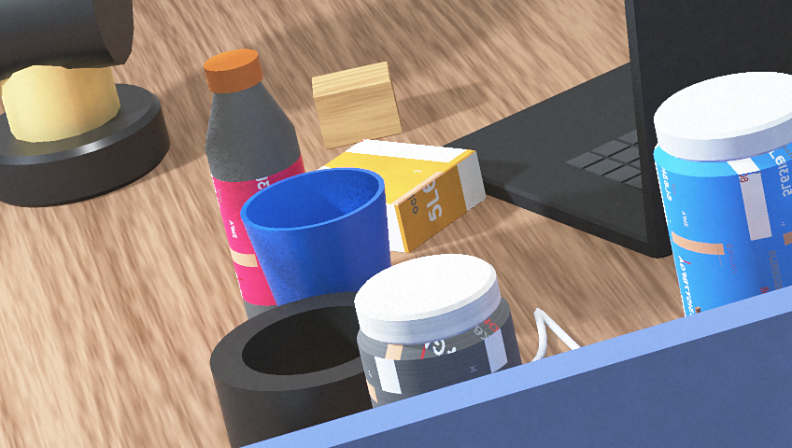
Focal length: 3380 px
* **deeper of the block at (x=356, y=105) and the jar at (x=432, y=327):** The block.
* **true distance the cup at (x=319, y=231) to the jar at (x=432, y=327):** 0.27 metres.
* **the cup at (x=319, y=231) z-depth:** 1.75 metres.
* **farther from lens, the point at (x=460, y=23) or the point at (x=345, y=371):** The point at (x=460, y=23).
